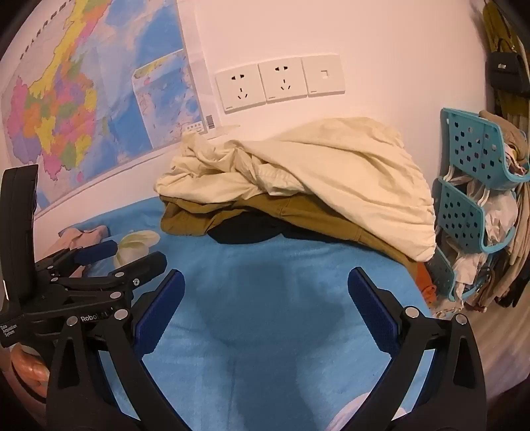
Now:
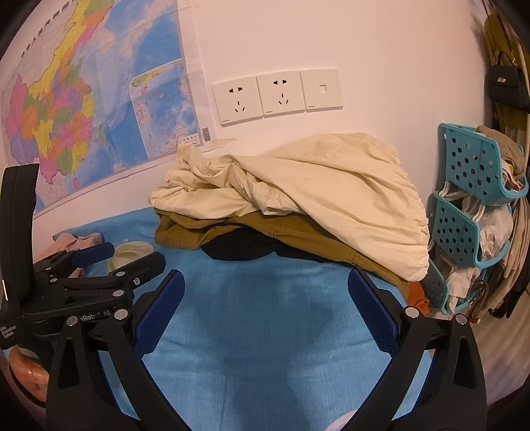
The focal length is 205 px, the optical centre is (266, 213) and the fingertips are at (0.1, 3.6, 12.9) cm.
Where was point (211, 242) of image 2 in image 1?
[218, 227]
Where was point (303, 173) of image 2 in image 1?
[308, 154]
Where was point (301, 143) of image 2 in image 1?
[305, 127]
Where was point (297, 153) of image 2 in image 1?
[301, 137]
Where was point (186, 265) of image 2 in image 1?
[192, 251]
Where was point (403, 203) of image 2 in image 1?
[409, 182]
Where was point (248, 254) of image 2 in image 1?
[255, 237]
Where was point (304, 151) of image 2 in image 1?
[308, 134]
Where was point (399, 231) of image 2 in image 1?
[406, 210]
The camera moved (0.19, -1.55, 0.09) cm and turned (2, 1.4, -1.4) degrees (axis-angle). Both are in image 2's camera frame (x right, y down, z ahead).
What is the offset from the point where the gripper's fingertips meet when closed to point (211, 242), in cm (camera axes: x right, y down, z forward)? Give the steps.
Same point in image 1: (218, 227)
Lens distortion: small
Without the rotation = (218, 227) rotated by (-2, -1.4, 1.4) degrees = (212, 233)
Disparity in y = 233 - 242 = -9 px, too small to triangulate
Estimated depth ≈ 30.8 cm
Right of the camera ≈ -8.5 cm
Down from the camera ≈ 4.5 cm
From the fingertips = (right, down, depth) - fingertips = (-8.5, 4.5, 30.8) - (0.1, 3.6, 12.9) = (-8.6, 0.9, 17.9) cm
Would closing now pinch that exact spot? no
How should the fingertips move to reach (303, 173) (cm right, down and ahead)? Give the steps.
Same point in image 1: (308, 154)
Lens distortion: too large to triangulate
Estimated depth ≈ 27.0 cm
Right of the camera ≈ 5.0 cm
Down from the camera ≈ -5.4 cm
From the fingertips = (right, down, depth) - fingertips = (5.0, -5.4, 27.0) - (0.1, 3.6, 12.9) = (4.9, -9.0, 14.1) cm
Would closing now pinch that exact spot? no
